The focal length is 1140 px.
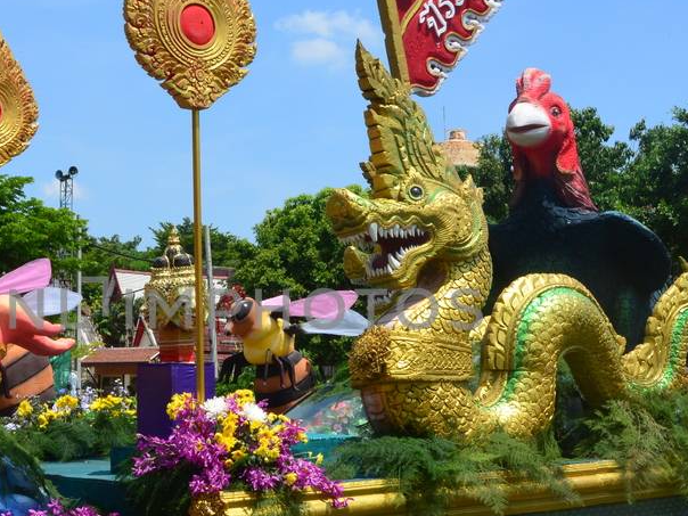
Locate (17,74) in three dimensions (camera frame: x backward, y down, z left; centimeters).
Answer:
(-669, -109, 194)

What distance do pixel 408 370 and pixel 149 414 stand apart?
3.65 ft

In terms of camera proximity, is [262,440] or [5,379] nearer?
[262,440]

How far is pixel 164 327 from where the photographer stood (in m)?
7.81

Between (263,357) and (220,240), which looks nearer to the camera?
(263,357)

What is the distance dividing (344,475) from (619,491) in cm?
152

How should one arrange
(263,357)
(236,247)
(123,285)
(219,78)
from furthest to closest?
(236,247) → (123,285) → (263,357) → (219,78)

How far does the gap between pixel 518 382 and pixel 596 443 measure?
2.10 feet

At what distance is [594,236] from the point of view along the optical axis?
648 centimetres

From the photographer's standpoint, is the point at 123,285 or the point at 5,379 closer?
the point at 5,379

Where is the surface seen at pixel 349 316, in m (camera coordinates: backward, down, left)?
(-5.63, 0.29, -0.02)

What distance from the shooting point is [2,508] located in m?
4.16

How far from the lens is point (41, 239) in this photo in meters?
25.7

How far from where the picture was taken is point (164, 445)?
4.06 meters

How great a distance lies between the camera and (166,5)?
4.72 meters

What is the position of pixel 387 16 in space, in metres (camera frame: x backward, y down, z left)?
(-5.32, -1.10, -0.19)

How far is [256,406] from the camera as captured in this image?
165 inches

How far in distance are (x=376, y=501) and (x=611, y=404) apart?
1824 millimetres

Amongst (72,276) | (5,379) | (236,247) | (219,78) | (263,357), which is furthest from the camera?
(236,247)

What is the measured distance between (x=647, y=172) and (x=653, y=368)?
56.2 feet

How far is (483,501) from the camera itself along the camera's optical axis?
4.65 m

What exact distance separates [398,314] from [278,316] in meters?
2.98

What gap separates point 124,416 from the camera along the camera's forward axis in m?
6.82
